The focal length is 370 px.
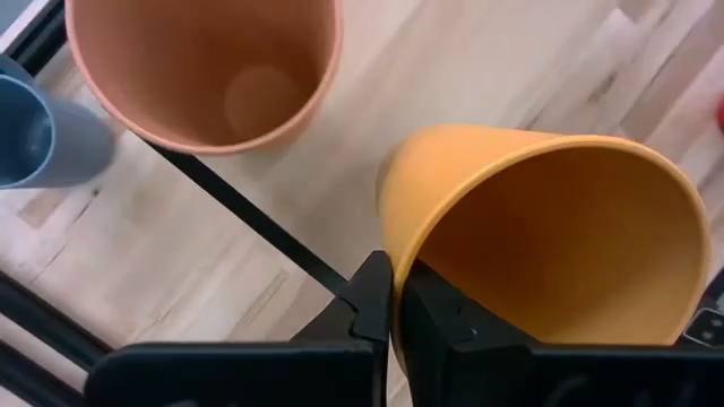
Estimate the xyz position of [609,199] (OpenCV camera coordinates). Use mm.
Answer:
(80, -2, 119)

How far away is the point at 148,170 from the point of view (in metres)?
0.374

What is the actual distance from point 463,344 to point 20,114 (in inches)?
17.70

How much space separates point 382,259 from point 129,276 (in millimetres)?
379

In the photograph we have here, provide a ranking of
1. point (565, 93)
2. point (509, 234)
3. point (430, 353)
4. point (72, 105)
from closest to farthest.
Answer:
point (430, 353), point (509, 234), point (72, 105), point (565, 93)

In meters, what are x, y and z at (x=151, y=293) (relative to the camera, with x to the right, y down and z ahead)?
(-0.223, 0.090, 0.380)

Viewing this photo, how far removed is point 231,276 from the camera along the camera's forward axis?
38.9 centimetres

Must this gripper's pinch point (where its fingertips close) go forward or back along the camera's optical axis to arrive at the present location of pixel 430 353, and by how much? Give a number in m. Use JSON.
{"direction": "back", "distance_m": 0.042}

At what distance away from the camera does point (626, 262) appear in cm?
11.8

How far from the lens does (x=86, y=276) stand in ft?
1.220

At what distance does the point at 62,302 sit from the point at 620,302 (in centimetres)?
47.0

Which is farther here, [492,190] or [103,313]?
[103,313]

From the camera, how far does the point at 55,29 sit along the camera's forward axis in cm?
35.3

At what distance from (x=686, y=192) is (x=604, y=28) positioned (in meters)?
0.440

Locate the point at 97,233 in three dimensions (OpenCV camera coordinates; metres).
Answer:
(-0.272, 0.027, 0.371)

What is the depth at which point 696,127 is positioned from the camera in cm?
45.0

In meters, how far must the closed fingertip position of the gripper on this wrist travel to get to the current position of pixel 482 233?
0.074

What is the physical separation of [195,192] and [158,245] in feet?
0.219

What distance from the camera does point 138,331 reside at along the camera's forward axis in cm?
38.0

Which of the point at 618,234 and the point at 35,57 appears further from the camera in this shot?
the point at 35,57

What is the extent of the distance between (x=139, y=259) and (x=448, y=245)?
34.2 centimetres

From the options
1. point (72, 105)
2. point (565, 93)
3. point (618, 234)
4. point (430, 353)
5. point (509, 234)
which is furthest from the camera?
point (565, 93)

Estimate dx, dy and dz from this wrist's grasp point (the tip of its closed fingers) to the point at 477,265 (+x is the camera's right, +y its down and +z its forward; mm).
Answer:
(41, 7, 56)

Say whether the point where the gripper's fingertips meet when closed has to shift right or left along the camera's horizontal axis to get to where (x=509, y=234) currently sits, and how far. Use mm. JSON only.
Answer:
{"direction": "right", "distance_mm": 53}

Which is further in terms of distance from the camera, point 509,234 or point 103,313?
point 103,313

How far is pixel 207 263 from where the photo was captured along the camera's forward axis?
0.385 meters

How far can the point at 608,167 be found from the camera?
112 mm
